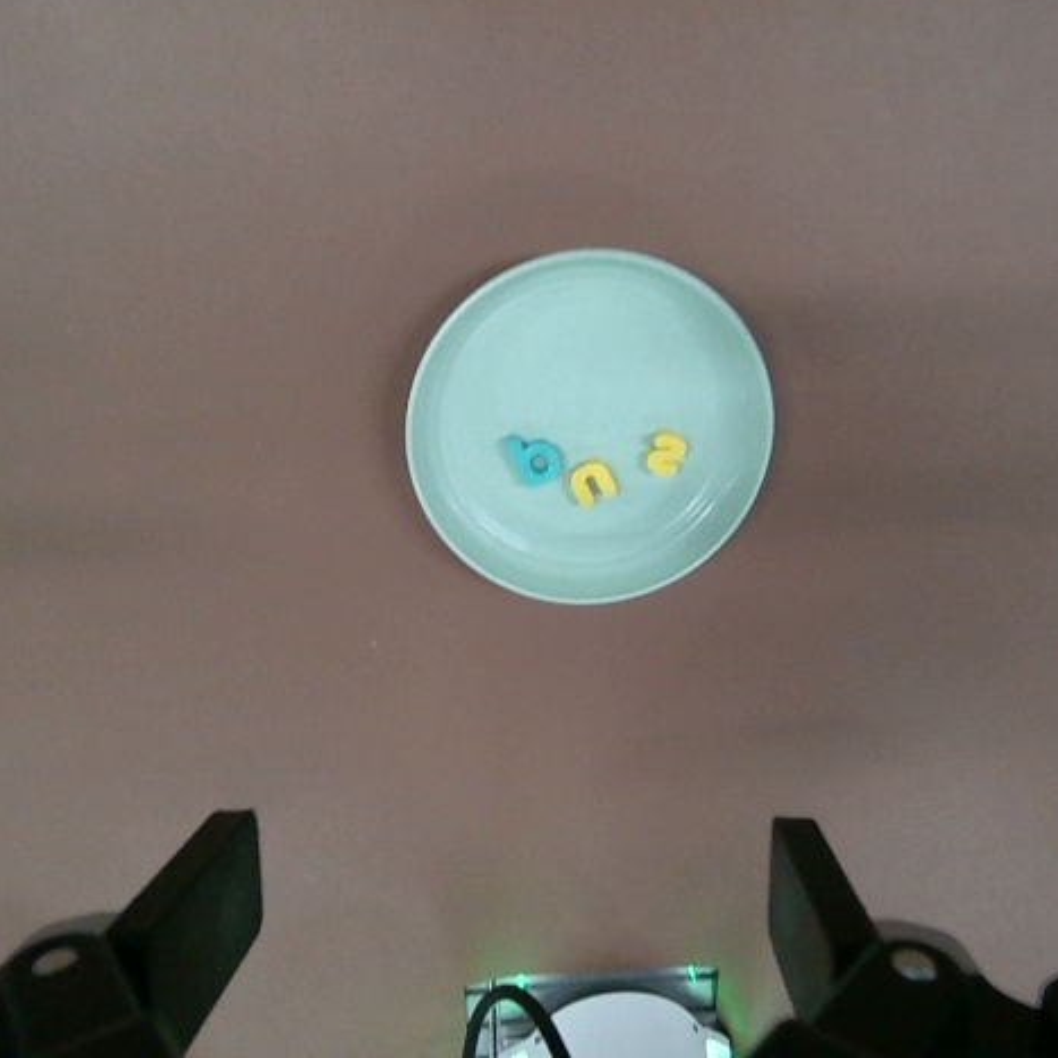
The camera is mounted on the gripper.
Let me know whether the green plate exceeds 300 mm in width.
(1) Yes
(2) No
(2) No
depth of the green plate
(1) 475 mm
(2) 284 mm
(1) 475 mm
